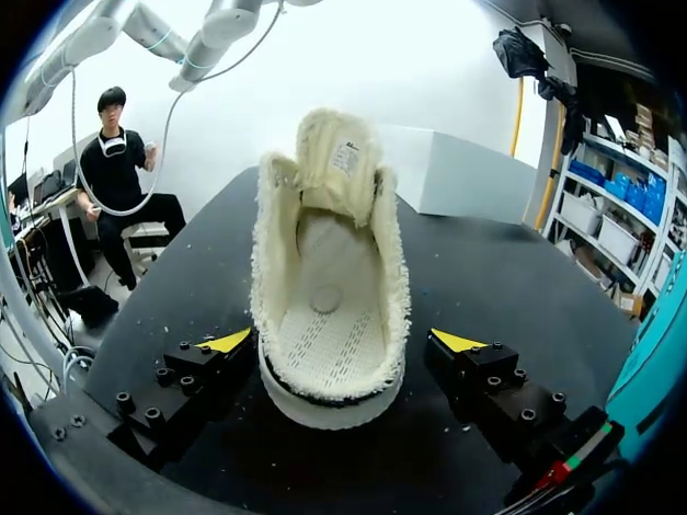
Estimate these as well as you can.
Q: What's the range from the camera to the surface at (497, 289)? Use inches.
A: 8 inches.
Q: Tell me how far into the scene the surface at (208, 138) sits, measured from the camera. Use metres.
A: 1.26 metres.
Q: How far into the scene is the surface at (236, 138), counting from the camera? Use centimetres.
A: 130 centimetres.
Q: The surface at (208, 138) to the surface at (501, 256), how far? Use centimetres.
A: 173 centimetres.
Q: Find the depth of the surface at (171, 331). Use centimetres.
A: 12 centimetres.
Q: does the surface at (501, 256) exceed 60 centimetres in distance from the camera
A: No.
